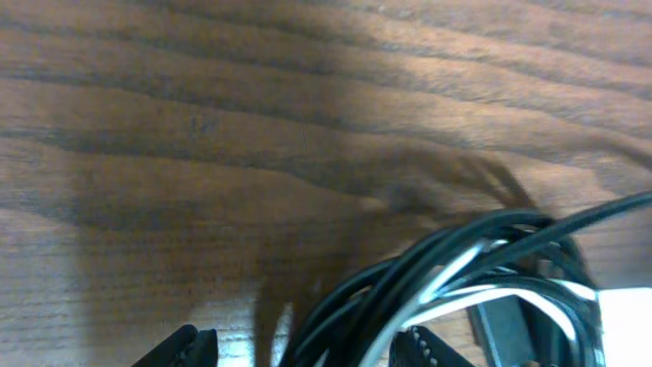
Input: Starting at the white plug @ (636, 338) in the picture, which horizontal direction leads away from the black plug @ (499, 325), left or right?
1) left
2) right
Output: 2) right
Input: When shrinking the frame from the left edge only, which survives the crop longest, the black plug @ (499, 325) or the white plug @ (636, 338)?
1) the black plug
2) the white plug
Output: 2) the white plug
